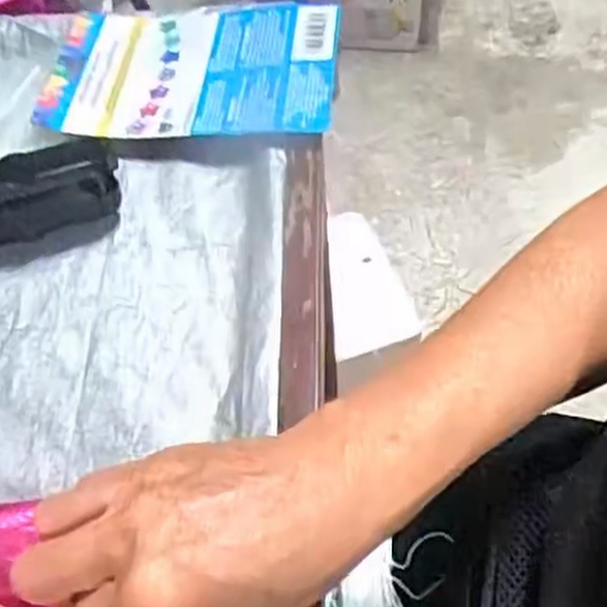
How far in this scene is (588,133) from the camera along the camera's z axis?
140.0 centimetres

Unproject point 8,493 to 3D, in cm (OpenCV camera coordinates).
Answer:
(-13.8, 8.9, 36.4)

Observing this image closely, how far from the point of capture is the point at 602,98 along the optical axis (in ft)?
4.831

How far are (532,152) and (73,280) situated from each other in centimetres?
115.3

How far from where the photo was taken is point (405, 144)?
139.2 centimetres

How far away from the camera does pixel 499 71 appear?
1.503 metres

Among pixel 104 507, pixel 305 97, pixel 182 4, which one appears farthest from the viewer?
pixel 182 4

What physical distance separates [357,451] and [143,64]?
0.317 metres

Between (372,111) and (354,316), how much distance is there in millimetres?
451

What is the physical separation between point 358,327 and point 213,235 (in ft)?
2.540

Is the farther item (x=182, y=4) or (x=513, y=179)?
(x=182, y=4)

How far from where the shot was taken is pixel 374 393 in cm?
31.1

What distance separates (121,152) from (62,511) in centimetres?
24.2

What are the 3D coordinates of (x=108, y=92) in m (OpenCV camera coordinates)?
(-0.124, -0.134, 0.482)

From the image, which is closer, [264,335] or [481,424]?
[481,424]

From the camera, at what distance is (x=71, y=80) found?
487 mm

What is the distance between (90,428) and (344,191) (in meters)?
0.994

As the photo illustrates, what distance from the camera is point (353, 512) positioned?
0.284 meters

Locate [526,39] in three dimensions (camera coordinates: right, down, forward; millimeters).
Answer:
(460, -543, 1558)

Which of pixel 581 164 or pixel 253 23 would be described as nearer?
pixel 253 23

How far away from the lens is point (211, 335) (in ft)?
1.308

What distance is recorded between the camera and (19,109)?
509 mm

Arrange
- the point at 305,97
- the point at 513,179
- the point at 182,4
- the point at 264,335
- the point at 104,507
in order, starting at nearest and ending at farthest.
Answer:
the point at 104,507
the point at 264,335
the point at 305,97
the point at 513,179
the point at 182,4
